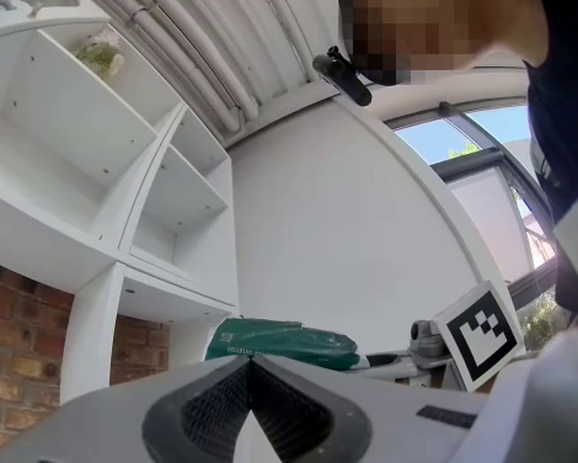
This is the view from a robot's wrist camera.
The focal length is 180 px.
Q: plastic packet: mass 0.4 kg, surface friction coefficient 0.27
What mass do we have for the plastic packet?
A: 0.4 kg
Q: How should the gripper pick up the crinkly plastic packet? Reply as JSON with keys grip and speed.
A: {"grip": "gentle, around the middle", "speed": "slow"}
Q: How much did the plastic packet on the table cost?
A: Can't tell from the photo.
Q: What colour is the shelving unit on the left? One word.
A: White
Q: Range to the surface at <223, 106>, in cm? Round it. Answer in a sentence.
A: Relative to the camera, the surface at <223, 106> sits at a depth of 117 centimetres.
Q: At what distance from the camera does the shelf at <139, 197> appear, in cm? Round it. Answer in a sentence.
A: The camera depth at the shelf at <139, 197> is 25 centimetres.
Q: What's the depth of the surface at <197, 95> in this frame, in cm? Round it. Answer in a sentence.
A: The distance between the lens and the surface at <197, 95> is 109 centimetres.
